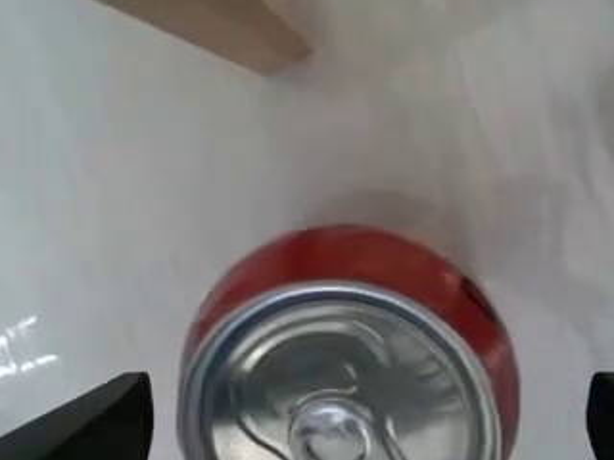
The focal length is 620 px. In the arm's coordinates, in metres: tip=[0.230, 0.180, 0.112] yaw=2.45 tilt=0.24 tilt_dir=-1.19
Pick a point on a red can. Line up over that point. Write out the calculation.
Red can: pixel (352, 424)
Going straight down, the gripper lands at: (380, 402)
Offset right in the picture ≈ -0.003 m
Offset up in the picture ≈ 0.003 m
Picture right, in the arm's axes = (cos(yaw), sin(yaw)) = (cos(2.45), sin(2.45)) = (-0.770, 0.638)
Picture up, in the arm's axes = (-sin(yaw), cos(yaw)) = (-0.638, -0.770)
Move = offset right × picture right + offset up × picture up = -0.003 × (-0.770, 0.638) + 0.003 × (-0.638, -0.770) = (0.000, -0.004) m
Target = tip + move = (0.230, 0.180) + (0.000, -0.004) = (0.230, 0.176) m
Length of the move = √(0.000² + (-0.004)²) = 0.004 m
Lined up already (within 0.02 m)? 0.004 < 0.02, so yes
